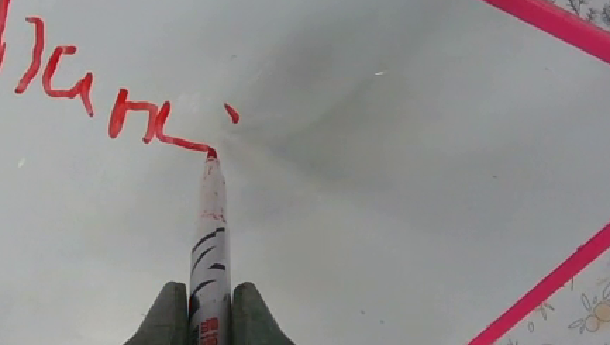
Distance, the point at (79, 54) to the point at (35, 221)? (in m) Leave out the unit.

0.08

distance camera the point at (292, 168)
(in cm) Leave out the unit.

20

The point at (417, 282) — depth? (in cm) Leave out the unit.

22

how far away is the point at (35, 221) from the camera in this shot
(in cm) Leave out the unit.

24

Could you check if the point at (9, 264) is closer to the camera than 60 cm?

Yes

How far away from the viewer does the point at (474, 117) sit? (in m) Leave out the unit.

0.18

